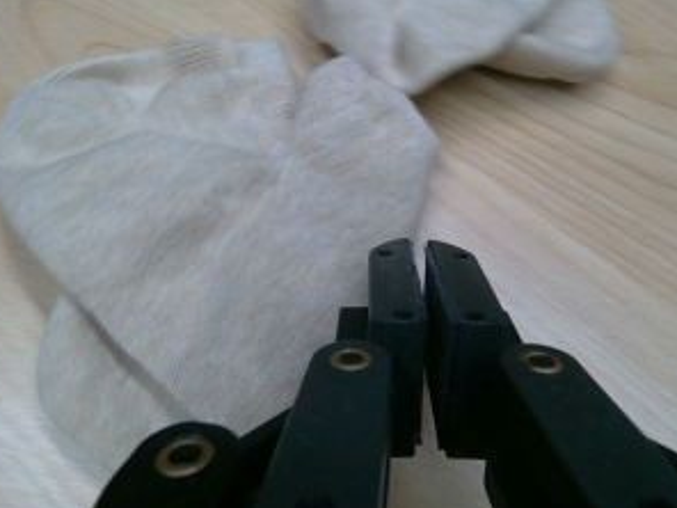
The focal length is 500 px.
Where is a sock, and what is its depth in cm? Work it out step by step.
Location: (206, 184)
Endpoints: (50, 271), (426, 189)
Size in the image = √((426 − 50)² + (271 − 189)²) = 385 px
Actual size ≈ 8.9 cm
Distance = focal length × actual size / size in the image = 500 × 8.9 / 385 = 11.6 cm
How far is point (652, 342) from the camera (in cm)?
11.9
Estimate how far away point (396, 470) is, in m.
0.10
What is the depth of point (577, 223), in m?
0.13
